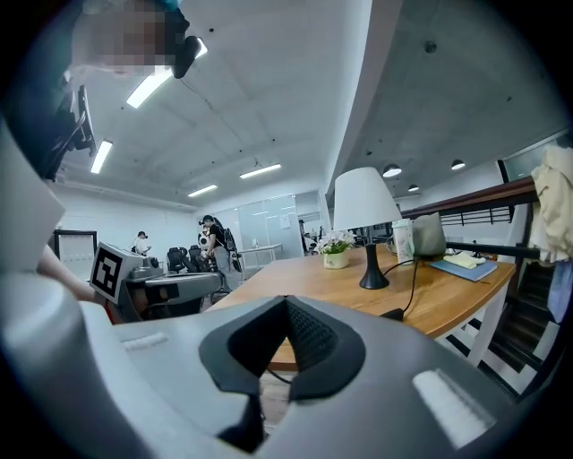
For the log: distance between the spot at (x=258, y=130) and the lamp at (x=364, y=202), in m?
It's about 3.725 m.
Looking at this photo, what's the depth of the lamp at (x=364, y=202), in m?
It's roughly 0.319 m from the lens.
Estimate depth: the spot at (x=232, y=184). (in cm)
Roughly 515.2 cm.
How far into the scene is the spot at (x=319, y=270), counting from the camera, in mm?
Maybe 685 mm.
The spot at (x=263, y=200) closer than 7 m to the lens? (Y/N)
Y.
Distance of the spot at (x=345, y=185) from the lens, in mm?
Its depth is about 370 mm.
